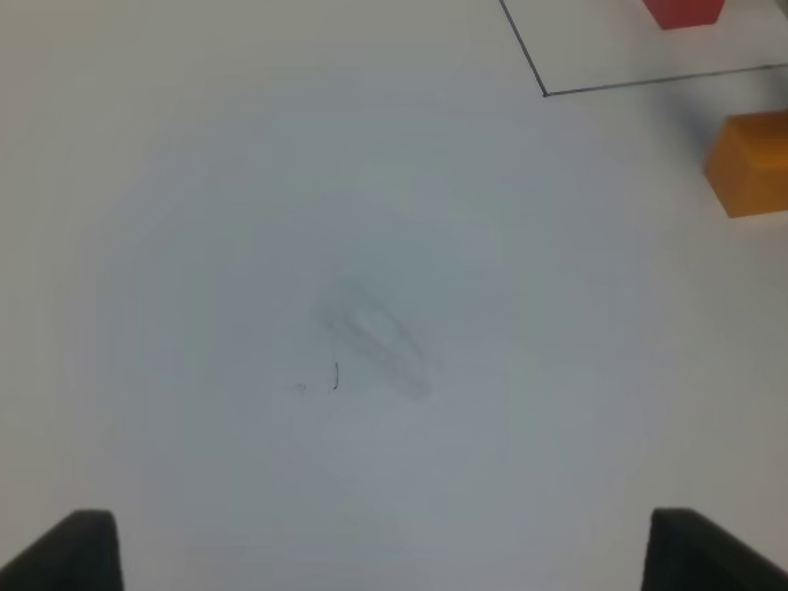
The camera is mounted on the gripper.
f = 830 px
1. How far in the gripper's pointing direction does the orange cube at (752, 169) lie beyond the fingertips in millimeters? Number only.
337
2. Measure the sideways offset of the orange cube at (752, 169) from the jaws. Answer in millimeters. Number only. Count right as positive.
+200
